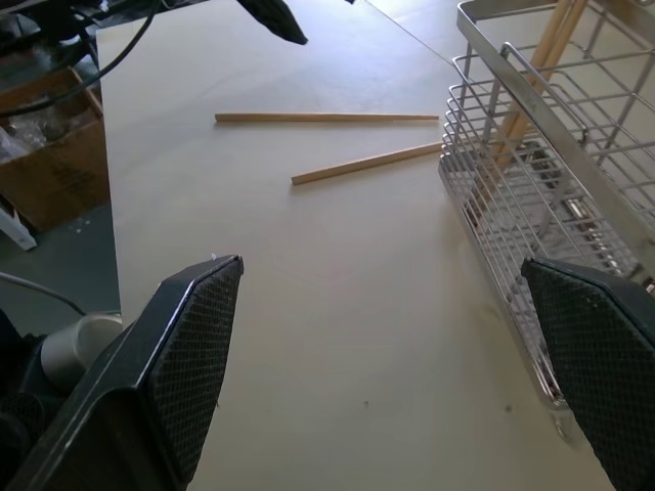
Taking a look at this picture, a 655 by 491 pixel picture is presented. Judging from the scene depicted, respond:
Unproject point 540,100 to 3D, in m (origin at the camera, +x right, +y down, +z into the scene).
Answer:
(0.094, -0.063, 0.174)

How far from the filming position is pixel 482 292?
0.892 ft

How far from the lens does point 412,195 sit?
338 millimetres

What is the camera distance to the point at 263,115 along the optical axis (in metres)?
0.43

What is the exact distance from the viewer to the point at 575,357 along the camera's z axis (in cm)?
8.0

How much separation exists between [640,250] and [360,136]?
11.55 inches

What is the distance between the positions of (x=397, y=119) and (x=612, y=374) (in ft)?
1.23

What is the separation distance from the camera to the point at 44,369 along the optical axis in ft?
1.28

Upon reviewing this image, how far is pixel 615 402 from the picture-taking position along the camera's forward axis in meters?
0.07

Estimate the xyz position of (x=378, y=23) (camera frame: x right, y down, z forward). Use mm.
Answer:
(77, -311, 560)

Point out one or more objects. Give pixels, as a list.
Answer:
- cardboard box [46,153]
- basket [541,153]

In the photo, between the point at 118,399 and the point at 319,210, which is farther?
the point at 319,210

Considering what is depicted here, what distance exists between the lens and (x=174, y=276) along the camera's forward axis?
0.261 ft

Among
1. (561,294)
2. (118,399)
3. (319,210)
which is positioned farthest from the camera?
(319,210)

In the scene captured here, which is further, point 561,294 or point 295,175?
point 295,175

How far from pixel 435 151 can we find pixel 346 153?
8.3cm

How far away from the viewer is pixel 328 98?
1.473 feet

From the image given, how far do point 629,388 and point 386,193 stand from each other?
0.29 meters
